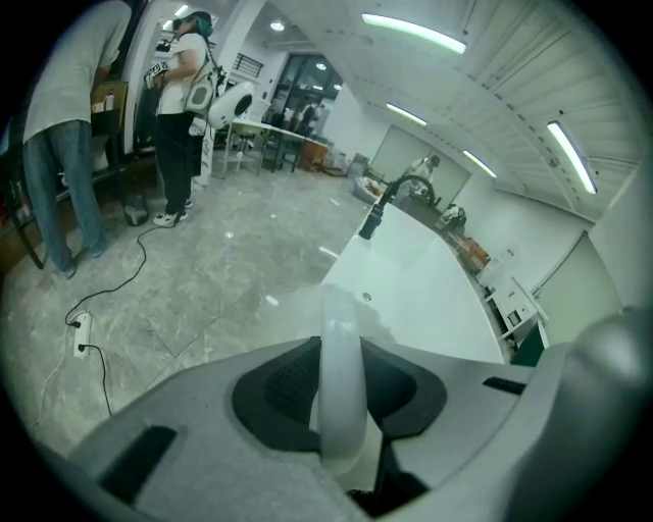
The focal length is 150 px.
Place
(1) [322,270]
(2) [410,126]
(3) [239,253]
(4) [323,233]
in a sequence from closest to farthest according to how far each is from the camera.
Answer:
(3) [239,253], (1) [322,270], (4) [323,233], (2) [410,126]

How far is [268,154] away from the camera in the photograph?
2.472 meters

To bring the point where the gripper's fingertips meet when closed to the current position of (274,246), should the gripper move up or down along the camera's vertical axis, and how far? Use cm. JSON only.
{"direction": "up", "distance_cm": 17.6}

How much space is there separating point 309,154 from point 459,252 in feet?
14.614

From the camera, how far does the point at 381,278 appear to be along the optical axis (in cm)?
118.7

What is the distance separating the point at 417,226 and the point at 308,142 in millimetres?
3520

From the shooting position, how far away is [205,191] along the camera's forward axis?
1330mm

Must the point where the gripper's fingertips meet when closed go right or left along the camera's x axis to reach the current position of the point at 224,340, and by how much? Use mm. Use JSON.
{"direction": "left", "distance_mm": 495}

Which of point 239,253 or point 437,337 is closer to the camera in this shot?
point 437,337

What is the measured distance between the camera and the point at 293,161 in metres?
3.074

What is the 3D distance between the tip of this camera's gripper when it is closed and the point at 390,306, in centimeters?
100.4

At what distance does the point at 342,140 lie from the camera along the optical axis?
4765 millimetres

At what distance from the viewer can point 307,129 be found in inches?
167.95

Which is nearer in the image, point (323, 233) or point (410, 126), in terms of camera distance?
point (323, 233)

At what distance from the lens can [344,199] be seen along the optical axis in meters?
2.879

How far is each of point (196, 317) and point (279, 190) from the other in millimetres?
1925

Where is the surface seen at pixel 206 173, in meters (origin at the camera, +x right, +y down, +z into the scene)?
(-1.381, -0.977, 1.301)

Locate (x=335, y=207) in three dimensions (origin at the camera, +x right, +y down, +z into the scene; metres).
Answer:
(0.061, -0.849, 2.333)

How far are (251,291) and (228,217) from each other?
79.9cm

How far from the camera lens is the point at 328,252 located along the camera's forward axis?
4.571 feet

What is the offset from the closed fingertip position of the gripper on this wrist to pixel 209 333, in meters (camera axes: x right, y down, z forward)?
(-0.569, 0.281, 0.457)

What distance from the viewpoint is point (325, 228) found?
1.693 meters

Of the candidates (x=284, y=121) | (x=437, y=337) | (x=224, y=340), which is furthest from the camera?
(x=284, y=121)

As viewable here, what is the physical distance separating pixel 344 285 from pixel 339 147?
20.545ft

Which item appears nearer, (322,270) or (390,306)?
(390,306)

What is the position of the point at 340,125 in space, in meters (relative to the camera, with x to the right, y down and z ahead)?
(0.325, -4.954, 4.550)

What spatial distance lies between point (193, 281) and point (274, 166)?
8.534 ft
